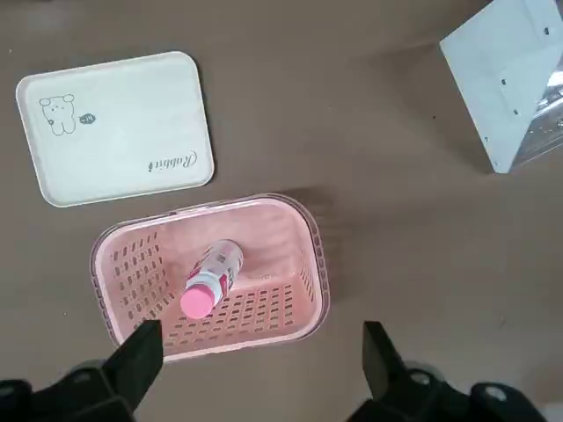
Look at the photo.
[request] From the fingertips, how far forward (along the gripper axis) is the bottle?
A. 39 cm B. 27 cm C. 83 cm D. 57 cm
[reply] B
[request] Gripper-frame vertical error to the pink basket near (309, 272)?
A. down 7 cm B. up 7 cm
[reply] A
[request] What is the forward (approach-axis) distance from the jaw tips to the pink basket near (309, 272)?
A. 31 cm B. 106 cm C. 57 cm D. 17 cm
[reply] A
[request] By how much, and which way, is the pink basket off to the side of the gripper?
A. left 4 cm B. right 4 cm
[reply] B
